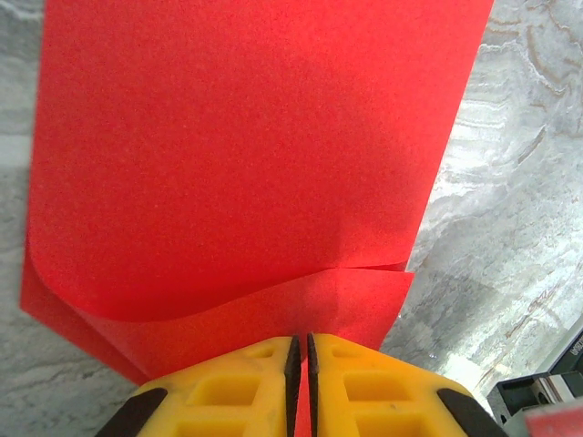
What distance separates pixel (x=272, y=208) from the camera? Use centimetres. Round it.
8
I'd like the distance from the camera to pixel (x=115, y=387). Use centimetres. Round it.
7
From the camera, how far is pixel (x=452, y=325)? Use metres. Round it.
0.15
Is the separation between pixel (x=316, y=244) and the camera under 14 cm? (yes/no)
yes
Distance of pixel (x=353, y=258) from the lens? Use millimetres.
98
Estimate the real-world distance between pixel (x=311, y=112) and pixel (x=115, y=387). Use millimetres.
66
